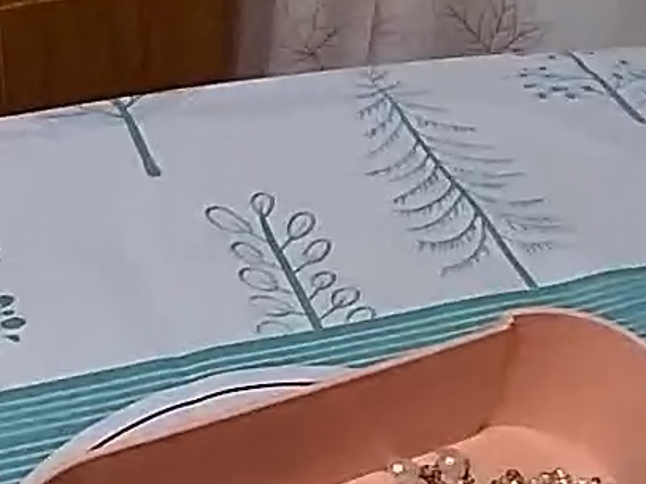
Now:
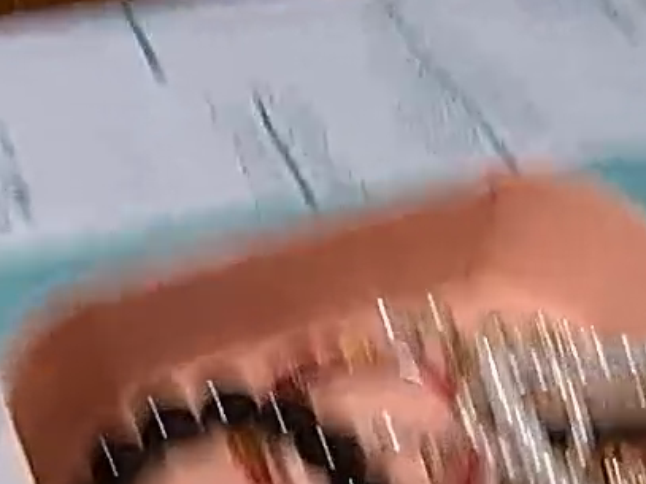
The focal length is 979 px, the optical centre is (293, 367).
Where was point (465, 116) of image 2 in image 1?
[471, 216]
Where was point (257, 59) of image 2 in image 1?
[254, 152]
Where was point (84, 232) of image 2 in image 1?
[75, 355]
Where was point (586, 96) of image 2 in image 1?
[598, 196]
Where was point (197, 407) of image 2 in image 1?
out of view
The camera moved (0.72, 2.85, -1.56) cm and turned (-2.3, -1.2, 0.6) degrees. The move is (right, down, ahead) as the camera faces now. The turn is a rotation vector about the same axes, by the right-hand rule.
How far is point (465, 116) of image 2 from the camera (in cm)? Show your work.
Same point in image 1: (471, 216)
Lens distortion: too large to triangulate
Estimated depth ≈ 36.3 cm
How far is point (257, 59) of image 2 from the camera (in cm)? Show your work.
Same point in image 1: (254, 152)
Lens distortion: too large to triangulate
Estimated depth ≈ 37.8 cm
